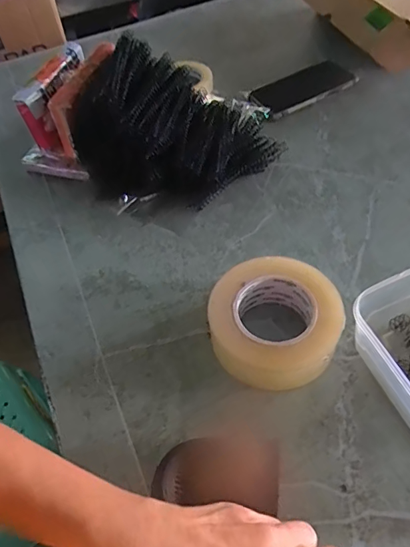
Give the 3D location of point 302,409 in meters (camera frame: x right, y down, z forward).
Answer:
(0.095, 0.132, 0.424)

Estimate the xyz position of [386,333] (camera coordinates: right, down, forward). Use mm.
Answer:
(193, 64, 466)

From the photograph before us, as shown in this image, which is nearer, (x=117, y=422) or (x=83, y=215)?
(x=117, y=422)

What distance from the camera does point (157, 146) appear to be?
1.984ft

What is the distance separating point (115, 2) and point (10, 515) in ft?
5.865

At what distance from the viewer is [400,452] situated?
0.396 m

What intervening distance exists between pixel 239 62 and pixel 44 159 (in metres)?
0.546

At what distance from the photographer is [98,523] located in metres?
0.242

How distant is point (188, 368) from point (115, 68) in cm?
43.4

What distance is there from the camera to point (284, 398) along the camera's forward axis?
1.415 ft

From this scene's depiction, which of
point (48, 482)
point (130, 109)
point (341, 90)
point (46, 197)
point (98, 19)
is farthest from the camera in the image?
point (98, 19)

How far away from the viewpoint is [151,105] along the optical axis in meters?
0.630

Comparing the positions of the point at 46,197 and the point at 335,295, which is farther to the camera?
the point at 46,197

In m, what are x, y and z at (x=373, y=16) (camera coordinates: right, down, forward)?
(0.307, -0.469, 0.799)

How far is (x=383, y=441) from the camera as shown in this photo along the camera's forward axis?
0.403m

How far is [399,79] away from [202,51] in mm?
424

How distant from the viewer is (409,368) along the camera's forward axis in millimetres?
433

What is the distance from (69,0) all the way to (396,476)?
1.819 meters

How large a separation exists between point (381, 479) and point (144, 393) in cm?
23.3

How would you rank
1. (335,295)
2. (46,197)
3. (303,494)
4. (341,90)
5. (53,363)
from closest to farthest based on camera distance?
(303,494)
(335,295)
(53,363)
(46,197)
(341,90)

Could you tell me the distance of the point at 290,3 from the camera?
38.56 inches

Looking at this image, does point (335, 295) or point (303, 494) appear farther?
point (335, 295)

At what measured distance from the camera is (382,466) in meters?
0.391
